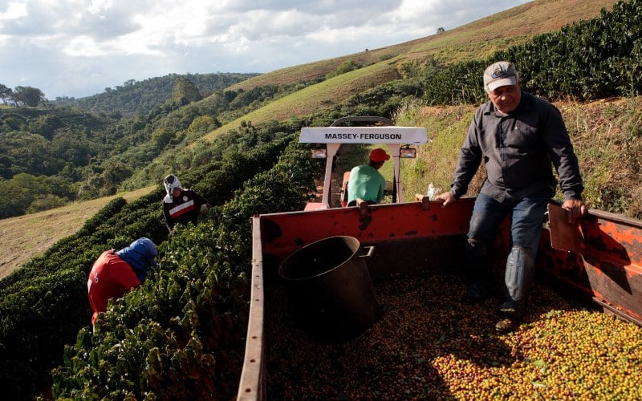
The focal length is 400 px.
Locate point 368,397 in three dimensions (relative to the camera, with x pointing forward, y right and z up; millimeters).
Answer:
(2738, 326, -1345)

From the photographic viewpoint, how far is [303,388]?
2885 mm

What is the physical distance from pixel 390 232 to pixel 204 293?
77.2 inches

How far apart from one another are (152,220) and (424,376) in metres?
9.11

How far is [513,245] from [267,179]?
20.8 feet

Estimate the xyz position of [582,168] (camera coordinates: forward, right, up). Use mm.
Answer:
(6086, 3964, 493)

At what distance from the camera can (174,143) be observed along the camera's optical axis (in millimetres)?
79312

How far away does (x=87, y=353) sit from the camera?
2.94 metres

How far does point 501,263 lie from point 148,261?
3831mm

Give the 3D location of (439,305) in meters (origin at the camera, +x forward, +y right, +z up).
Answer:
(3.74, 1.10, -0.98)

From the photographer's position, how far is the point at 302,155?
14086mm

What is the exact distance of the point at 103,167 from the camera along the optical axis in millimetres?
71250

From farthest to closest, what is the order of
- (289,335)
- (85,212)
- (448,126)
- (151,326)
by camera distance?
(85,212) > (448,126) > (289,335) > (151,326)

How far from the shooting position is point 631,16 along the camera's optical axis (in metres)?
8.82

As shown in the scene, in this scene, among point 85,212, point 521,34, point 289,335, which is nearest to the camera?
point 289,335

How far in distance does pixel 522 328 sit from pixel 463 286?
0.76 metres

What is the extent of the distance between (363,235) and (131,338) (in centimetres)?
228

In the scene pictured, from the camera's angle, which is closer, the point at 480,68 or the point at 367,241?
the point at 367,241

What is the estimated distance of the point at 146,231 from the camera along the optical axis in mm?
10016

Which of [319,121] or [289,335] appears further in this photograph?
[319,121]

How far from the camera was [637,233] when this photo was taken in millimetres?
2961

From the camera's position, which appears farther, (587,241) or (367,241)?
(367,241)

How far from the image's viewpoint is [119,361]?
8.47ft
